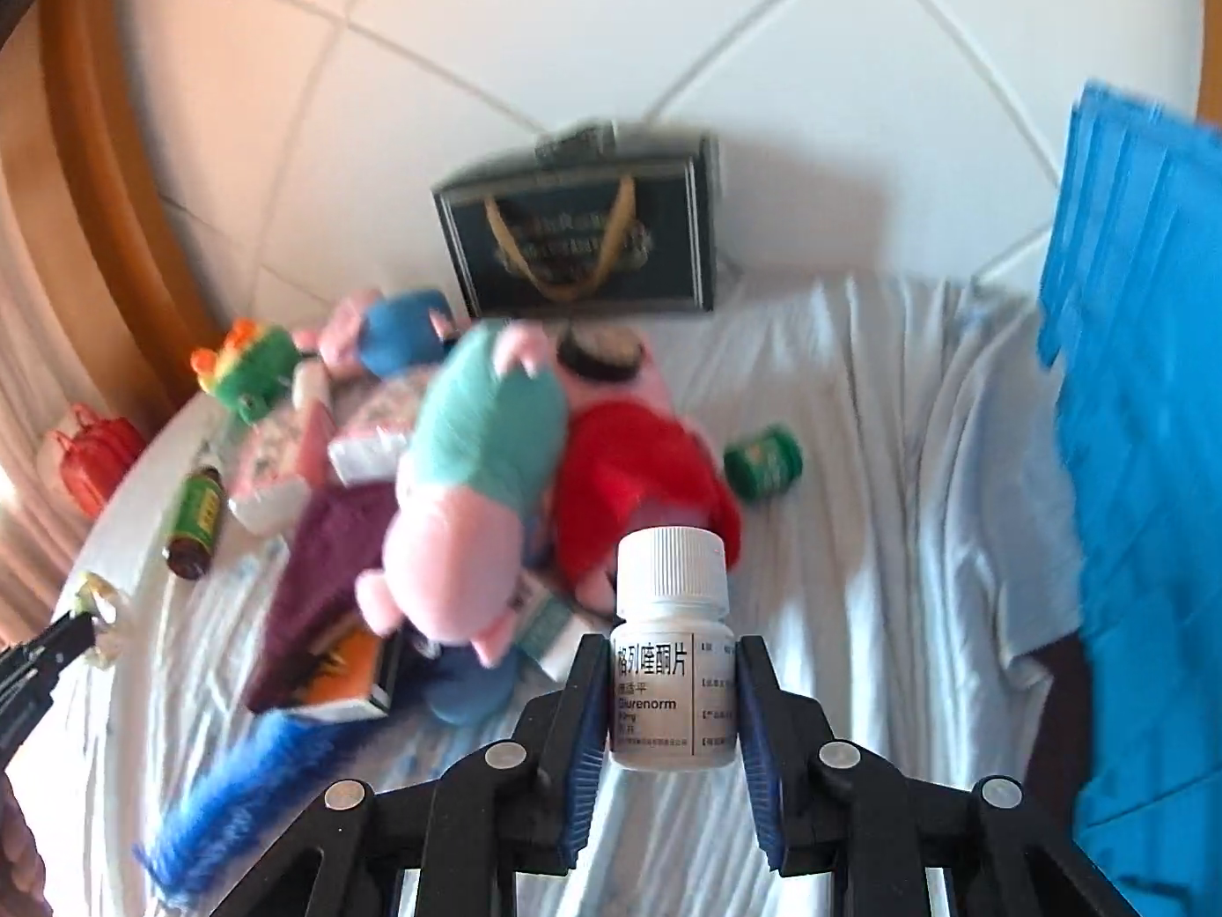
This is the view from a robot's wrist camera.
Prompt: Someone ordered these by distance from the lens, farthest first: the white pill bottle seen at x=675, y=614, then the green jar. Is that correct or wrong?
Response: wrong

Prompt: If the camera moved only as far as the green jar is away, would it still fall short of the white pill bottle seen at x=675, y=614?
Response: no

